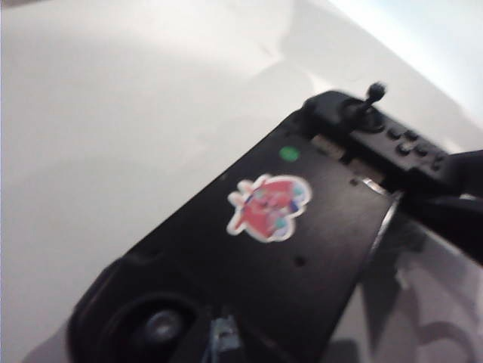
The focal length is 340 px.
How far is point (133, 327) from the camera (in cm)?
11.3
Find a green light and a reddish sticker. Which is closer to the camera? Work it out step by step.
Green light: at (288, 153), depth ≈ 18.7 cm
Reddish sticker: at (268, 206), depth ≈ 16.1 cm
Compare the depths: 16.1 < 18.7
Closer: reddish sticker
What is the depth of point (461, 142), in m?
0.326
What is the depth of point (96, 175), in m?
0.168
